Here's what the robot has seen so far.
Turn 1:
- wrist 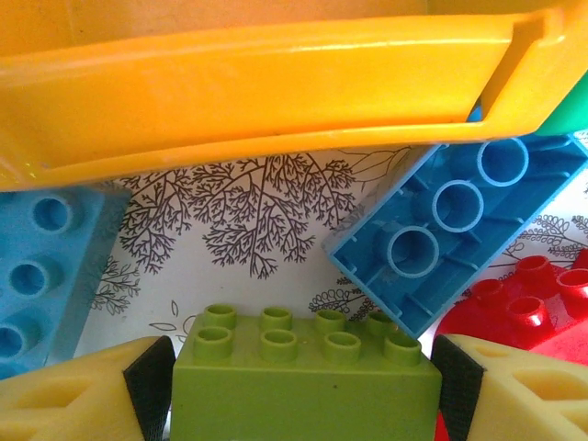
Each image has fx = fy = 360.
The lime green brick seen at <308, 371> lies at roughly 8.2 centimeters from the camera.
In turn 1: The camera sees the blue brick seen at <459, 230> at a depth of 9.0 centimeters.
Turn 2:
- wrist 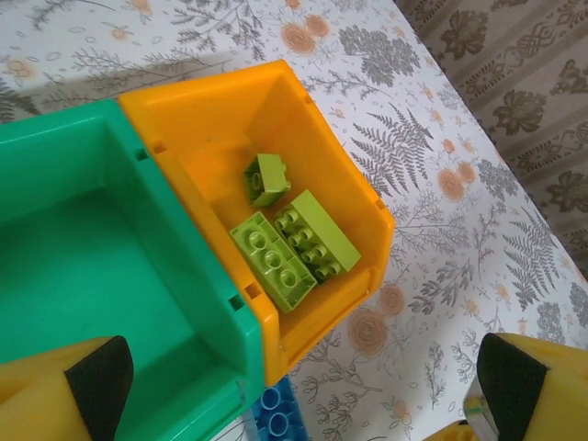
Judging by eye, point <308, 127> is 25.4 centimeters from the camera.
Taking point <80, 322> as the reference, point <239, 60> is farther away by 12.9 centimeters.
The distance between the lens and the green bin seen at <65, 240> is 21.9 centimeters.
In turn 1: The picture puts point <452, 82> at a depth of 7.0 centimeters.
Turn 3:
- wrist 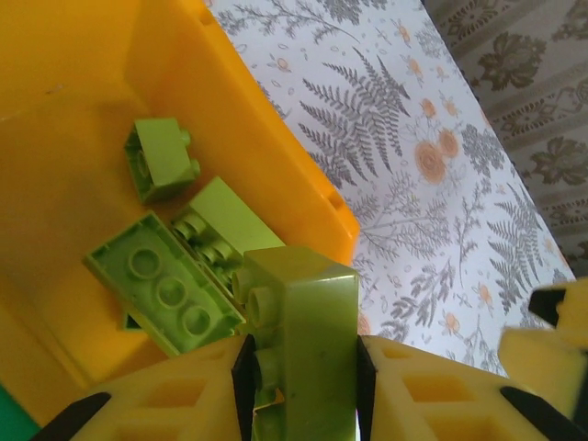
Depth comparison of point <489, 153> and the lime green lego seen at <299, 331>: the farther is point <489, 153>.
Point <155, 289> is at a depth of 14.3 centimeters.
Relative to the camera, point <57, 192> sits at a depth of 16.2 centimeters.
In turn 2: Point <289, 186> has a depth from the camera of 27.5 centimeters.
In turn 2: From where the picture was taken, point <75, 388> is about 7.3 centimeters away.
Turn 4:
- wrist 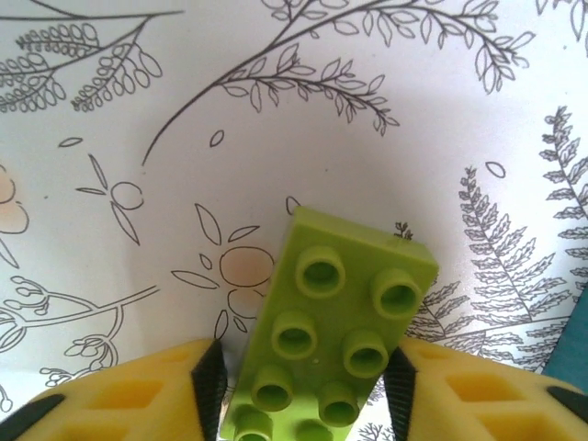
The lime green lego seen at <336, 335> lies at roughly 7.9 centimeters from the camera.
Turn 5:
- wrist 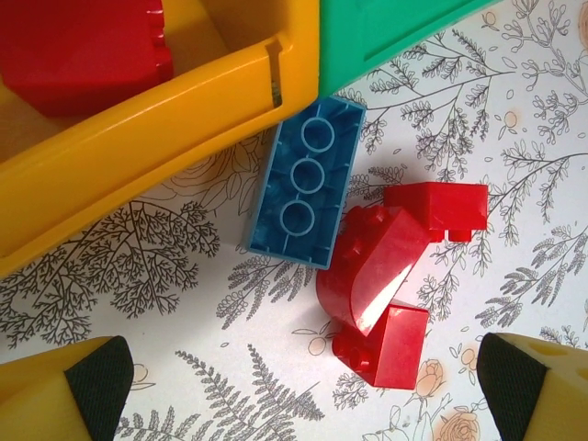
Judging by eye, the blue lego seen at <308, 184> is 13.6 centimeters from the camera.
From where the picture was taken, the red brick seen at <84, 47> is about 9.7 centimeters away.
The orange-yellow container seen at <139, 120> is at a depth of 9.4 centimeters.
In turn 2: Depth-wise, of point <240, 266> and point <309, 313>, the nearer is point <240, 266>.
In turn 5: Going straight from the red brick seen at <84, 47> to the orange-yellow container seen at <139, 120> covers 2.7 centimeters.
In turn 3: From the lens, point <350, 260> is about 16.5 centimeters away.
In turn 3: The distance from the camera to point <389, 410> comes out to 6.1 centimeters.
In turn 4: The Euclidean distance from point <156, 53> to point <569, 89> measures 7.9 centimeters.
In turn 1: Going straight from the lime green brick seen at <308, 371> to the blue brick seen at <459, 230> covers 5.1 centimeters.
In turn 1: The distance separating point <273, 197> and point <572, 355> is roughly 8.8 centimeters.
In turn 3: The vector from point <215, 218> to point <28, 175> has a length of 8.7 centimeters.
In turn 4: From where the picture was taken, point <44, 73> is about 6.8 centimeters away.
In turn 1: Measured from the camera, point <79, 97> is 6.1 centimeters away.
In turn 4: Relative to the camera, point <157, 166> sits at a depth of 7.5 centimeters.
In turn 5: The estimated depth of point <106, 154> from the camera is 9.4 centimeters.
